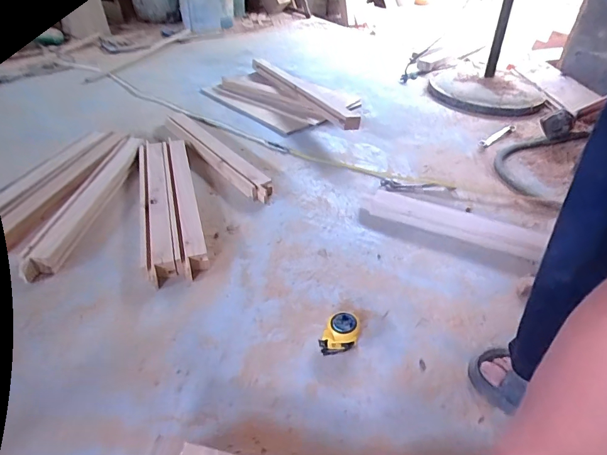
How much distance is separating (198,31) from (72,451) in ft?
6.531

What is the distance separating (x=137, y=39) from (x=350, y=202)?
57.54 inches

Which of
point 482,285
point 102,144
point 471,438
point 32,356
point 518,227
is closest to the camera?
point 471,438

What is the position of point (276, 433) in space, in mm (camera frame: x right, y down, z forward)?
(-35, 274, 532)

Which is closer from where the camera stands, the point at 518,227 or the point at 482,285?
the point at 482,285

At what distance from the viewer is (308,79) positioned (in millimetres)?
1504

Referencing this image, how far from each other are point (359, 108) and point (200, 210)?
0.739m

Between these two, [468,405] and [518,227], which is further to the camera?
[518,227]

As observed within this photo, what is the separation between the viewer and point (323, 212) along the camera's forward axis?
0.935 m

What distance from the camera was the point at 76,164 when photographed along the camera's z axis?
96.4cm

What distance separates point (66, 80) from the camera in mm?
1403

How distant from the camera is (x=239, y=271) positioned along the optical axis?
2.509ft

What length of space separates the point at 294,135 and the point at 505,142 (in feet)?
2.139

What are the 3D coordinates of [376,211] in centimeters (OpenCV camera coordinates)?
(16.8, -3.7, 92.2)

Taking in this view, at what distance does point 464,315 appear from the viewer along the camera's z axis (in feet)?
2.340

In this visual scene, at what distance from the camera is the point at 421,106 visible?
58.11 inches

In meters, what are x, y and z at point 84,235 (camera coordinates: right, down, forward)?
(-0.436, 0.016, 0.798)

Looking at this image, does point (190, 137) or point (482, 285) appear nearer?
point (482, 285)

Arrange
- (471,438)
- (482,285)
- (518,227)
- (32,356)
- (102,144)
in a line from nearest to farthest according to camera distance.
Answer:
(471,438), (32,356), (482,285), (518,227), (102,144)

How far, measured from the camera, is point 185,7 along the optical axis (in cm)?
211.3

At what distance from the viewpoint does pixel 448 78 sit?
5.116 ft

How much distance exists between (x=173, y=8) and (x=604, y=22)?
78.03 inches

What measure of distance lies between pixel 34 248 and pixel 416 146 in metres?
1.060
